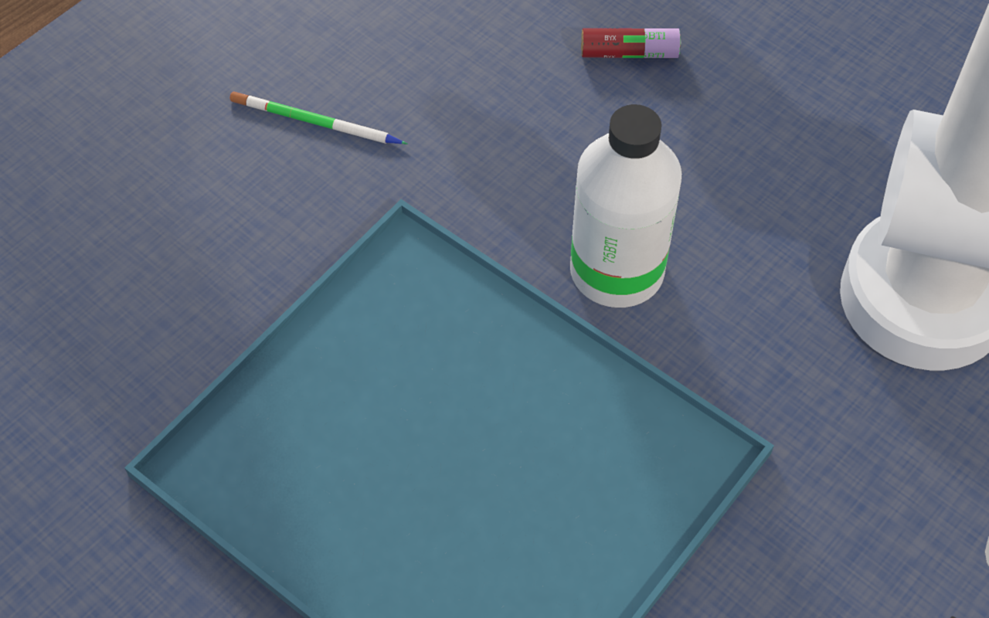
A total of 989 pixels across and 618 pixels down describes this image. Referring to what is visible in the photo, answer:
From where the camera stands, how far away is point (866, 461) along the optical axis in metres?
0.91

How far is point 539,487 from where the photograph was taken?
89.3 centimetres

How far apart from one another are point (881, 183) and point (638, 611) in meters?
0.36

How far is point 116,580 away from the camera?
0.86 metres

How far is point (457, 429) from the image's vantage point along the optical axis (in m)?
0.91

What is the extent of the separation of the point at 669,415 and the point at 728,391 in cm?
4.3

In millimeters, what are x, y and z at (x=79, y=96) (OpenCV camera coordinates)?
(-297, -151, 1059)

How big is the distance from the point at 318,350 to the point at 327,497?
10.3 centimetres

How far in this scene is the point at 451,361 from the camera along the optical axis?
94.0 cm

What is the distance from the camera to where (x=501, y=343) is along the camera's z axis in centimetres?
94.7

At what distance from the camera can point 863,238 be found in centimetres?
95.1

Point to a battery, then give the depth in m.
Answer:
(630, 42), 1.062 m

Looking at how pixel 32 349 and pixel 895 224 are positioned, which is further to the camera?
pixel 32 349

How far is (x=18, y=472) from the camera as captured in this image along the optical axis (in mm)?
902

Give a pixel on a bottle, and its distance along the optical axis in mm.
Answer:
(624, 210), 876 mm

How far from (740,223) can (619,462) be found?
201mm

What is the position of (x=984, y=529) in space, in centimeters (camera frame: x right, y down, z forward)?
(29.2, 13.1, 88.2)

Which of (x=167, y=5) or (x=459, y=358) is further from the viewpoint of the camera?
(x=167, y=5)

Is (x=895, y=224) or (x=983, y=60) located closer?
(x=983, y=60)
